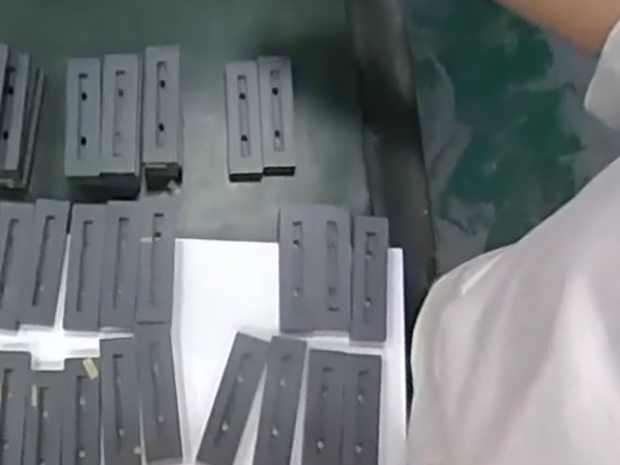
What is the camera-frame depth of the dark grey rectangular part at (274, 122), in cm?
65.9
